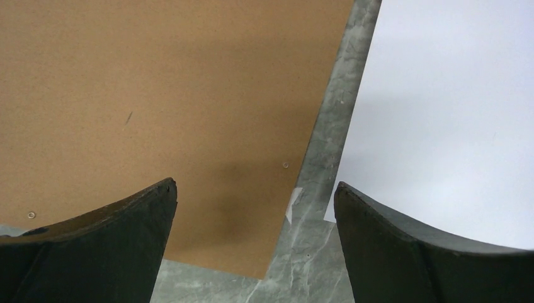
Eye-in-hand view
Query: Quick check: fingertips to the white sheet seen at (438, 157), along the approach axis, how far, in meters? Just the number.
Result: 0.073
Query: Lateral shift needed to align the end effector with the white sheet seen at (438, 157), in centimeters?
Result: right: 16.2
